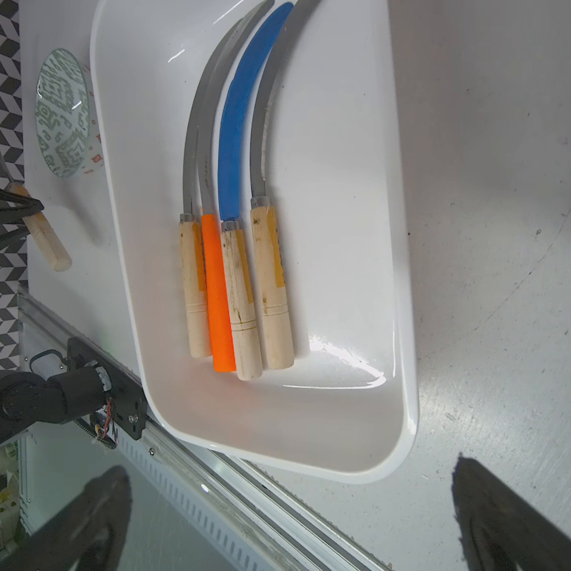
The lateral shift required before the jaws line up with the metal rail near (236, 494) is 3.3 cm to the left.
Right now, the white storage box near (359, 246) is 17.4 cm from the gripper tips.
In the eye-in-hand camera, the up/down gap between the gripper's aim and the metal rail near (236, 494) is 23.9 cm down.
The fingertips would draw level with the metal rail near (236, 494) after a forward move of 15.3 cm.
